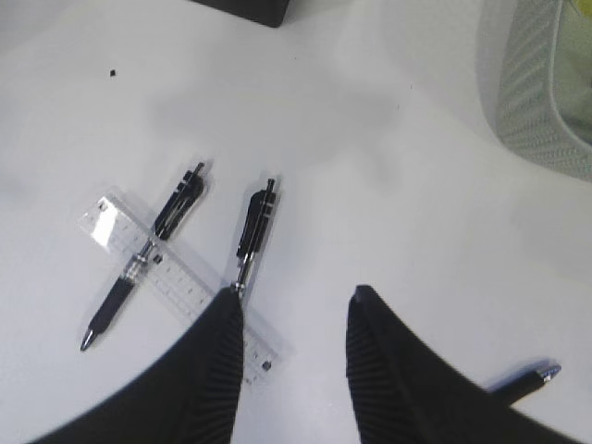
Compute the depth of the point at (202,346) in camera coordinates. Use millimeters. 87 millimeters
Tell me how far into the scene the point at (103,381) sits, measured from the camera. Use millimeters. 306 millimeters
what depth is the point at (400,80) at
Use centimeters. 31.9 centimeters
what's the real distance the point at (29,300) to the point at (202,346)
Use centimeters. 28.0 centimeters
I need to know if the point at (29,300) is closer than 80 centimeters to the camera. yep
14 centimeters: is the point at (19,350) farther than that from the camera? yep
